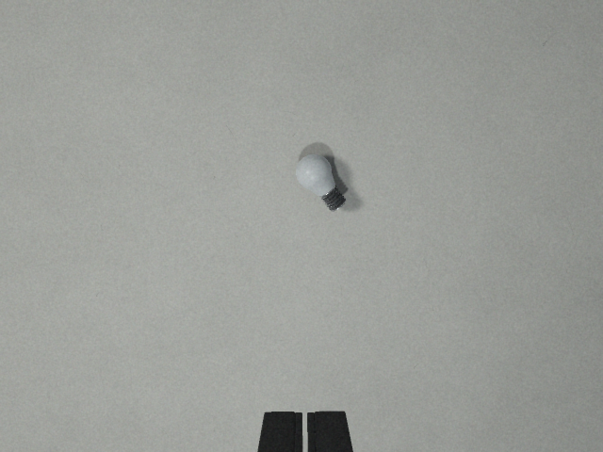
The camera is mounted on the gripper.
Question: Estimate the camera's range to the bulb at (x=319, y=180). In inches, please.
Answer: 12.8 inches.

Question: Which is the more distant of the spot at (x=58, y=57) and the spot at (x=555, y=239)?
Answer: The spot at (x=555, y=239) lies farther out.

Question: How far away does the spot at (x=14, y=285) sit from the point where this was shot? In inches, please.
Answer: 14.5 inches.

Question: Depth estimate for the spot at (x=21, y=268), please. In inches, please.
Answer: The depth is 14.4 inches.

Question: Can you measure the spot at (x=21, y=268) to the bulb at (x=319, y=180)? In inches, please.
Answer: Roughly 9.1 inches.

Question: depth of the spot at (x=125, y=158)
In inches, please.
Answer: Somewhere near 13.4 inches.

